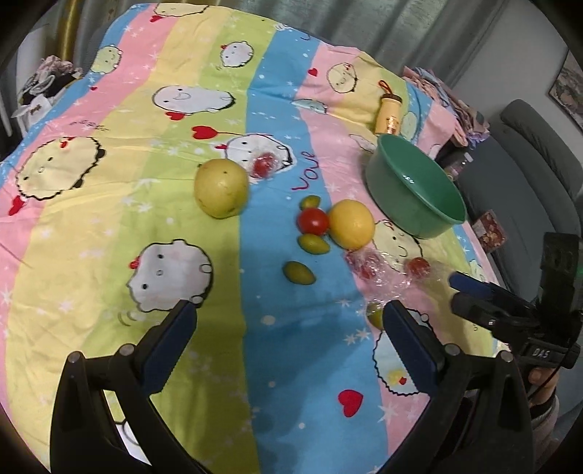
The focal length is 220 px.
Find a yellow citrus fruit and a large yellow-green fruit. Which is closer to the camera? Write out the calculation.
Yellow citrus fruit: at (351, 219), depth ≈ 22.7 cm
Large yellow-green fruit: at (221, 183), depth ≈ 18.5 cm
Compare the depths: 18.5 < 22.7
Closer to the camera: large yellow-green fruit
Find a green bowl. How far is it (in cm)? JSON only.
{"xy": [407, 185], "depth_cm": 26.2}
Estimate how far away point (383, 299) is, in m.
0.224
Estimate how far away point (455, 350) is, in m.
0.059
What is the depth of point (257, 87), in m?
0.453
